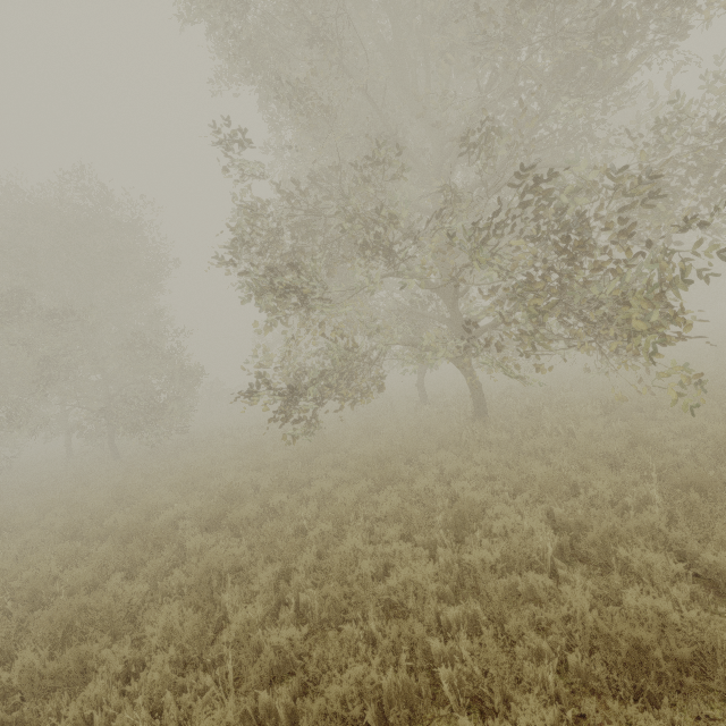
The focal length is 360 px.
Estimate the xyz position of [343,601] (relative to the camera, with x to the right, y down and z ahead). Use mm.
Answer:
(-247, 2968, 4512)

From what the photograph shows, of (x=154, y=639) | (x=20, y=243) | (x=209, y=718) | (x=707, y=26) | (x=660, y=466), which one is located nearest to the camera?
(x=209, y=718)

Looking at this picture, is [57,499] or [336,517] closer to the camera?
[336,517]

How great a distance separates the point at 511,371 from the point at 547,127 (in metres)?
7.34

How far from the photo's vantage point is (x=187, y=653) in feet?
14.3

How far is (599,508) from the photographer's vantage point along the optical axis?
579cm

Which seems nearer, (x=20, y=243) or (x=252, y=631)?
(x=252, y=631)

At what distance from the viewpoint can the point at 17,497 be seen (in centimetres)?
1450

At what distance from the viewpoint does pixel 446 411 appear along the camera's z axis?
14508 millimetres

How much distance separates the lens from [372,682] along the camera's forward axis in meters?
3.42

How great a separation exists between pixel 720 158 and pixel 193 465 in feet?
56.6

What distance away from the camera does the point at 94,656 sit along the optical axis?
431cm

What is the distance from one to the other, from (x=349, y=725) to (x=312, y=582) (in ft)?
8.08

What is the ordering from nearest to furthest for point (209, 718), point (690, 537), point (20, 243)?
1. point (209, 718)
2. point (690, 537)
3. point (20, 243)

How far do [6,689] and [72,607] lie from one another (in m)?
1.12

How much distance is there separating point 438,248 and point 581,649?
6132 millimetres

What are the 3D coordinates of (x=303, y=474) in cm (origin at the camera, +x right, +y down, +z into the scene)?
(-169, 316, 1028)

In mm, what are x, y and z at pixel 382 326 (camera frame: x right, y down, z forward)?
(511, -949, 9344)

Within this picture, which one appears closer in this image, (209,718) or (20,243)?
(209,718)

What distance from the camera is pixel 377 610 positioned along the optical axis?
4.53m

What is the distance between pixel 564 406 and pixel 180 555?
10513mm

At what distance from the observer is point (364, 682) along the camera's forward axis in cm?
332

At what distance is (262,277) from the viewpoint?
25.0ft
